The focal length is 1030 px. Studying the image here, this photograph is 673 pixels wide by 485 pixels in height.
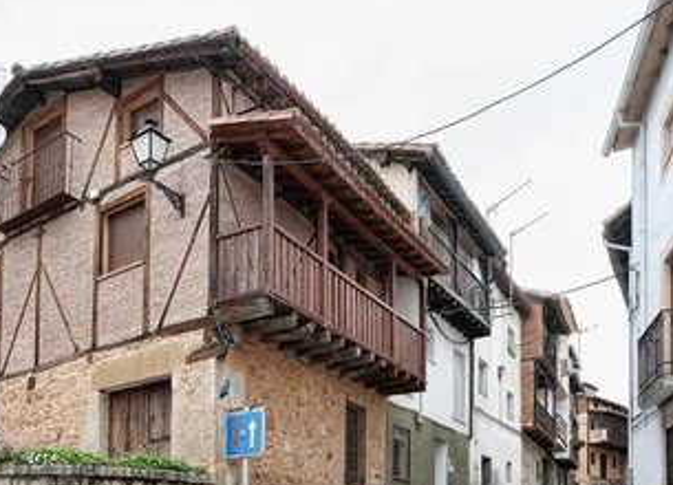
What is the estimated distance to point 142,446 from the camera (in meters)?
13.6

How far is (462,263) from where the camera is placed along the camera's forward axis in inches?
918

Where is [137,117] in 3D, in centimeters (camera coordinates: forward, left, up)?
(1504, 292, 183)

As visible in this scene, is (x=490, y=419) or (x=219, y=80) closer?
(x=219, y=80)

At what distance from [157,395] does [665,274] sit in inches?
314

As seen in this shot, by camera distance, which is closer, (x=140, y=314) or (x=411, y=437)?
(x=140, y=314)

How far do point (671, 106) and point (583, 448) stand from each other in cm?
4594

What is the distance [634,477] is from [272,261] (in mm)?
9764

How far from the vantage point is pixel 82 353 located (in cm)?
1465

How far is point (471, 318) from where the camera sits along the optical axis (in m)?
22.8

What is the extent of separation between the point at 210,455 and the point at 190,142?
4.27 metres

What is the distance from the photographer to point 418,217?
20505 millimetres

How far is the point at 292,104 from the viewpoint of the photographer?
14.9 m

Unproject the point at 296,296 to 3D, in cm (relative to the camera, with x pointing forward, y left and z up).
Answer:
(1301, 51, -69)

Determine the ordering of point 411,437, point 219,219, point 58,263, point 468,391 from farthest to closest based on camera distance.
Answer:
point 468,391, point 411,437, point 58,263, point 219,219

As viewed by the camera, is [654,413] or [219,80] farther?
[654,413]

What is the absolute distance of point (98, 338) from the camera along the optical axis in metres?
14.4

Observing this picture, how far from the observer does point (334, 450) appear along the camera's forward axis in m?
15.2

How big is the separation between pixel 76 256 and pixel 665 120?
30.3 feet

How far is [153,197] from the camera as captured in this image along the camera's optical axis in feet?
46.2

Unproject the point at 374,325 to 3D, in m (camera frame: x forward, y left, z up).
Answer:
(15.58, -0.56, -1.25)

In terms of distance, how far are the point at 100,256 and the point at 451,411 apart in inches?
398

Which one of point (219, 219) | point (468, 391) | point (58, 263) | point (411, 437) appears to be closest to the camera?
point (219, 219)
